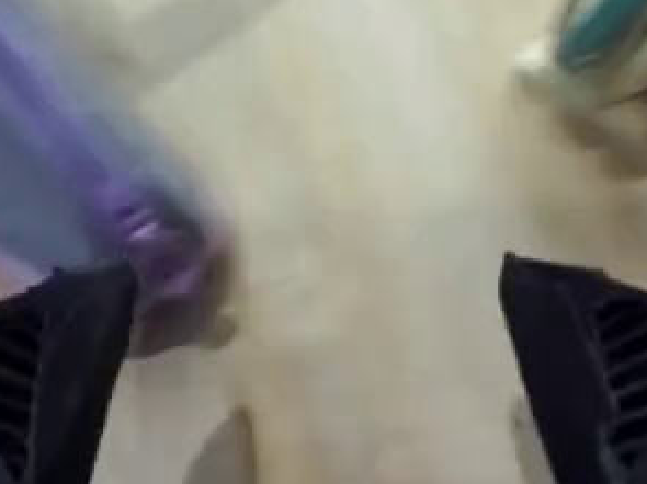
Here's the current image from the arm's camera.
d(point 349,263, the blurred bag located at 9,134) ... 137 millimeters.
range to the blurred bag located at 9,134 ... 256 millimeters.
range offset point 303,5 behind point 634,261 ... 67 millimeters.
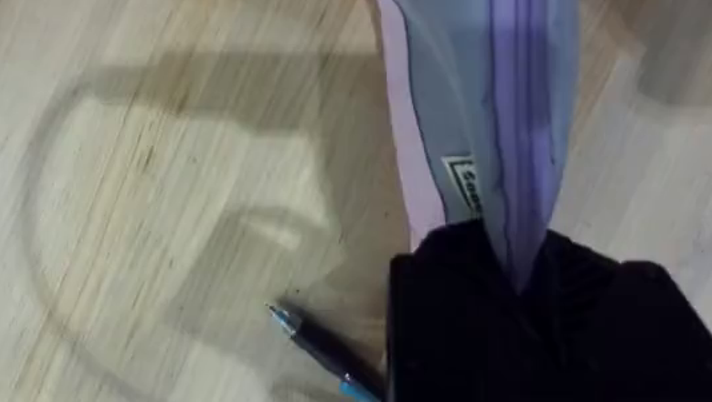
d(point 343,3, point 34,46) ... 140 millimeters.
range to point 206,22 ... 229 millimeters.
